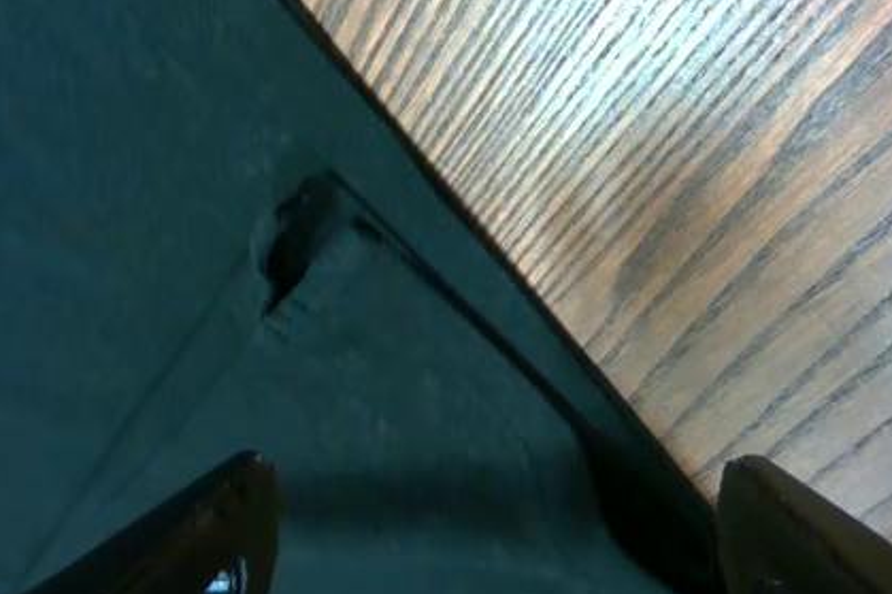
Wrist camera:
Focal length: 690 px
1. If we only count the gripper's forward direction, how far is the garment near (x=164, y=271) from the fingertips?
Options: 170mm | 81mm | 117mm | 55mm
117mm
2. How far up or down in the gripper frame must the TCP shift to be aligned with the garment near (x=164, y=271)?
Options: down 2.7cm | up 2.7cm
down 2.7cm
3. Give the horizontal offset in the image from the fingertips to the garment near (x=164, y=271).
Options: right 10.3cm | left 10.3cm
left 10.3cm
